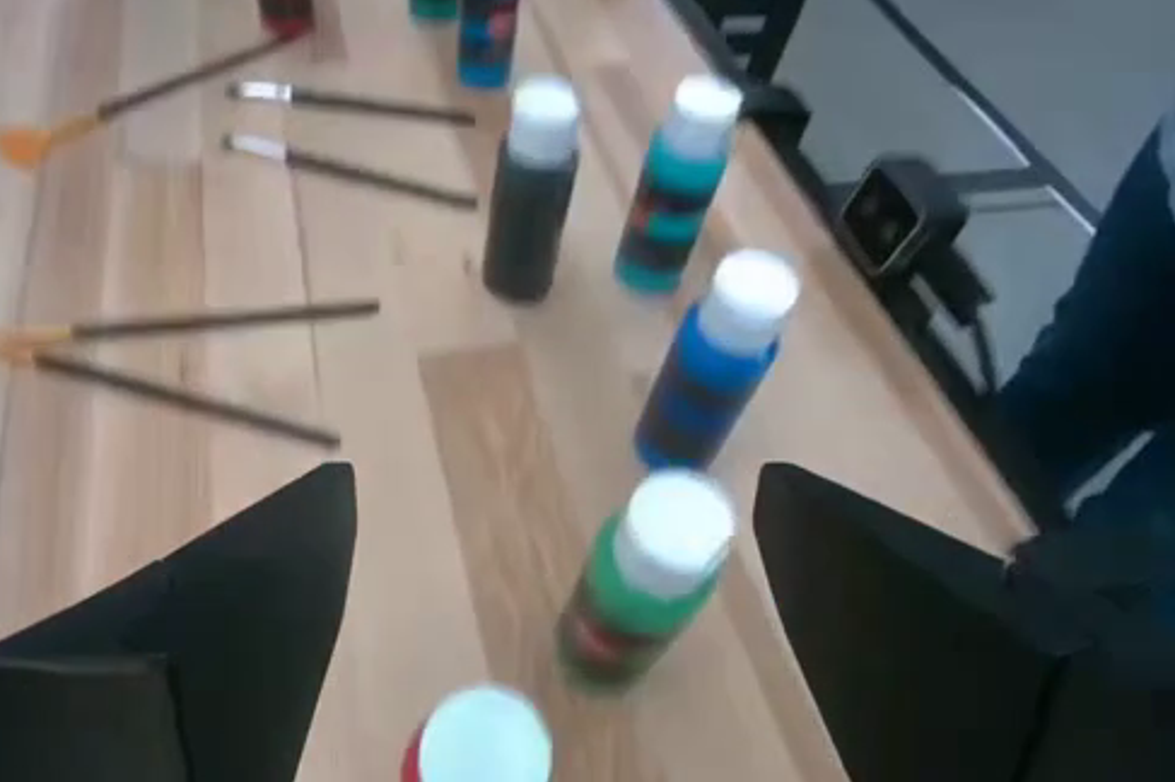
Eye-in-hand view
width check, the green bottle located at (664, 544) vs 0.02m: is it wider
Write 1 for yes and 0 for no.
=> 1
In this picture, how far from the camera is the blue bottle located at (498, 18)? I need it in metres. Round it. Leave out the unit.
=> 0.43
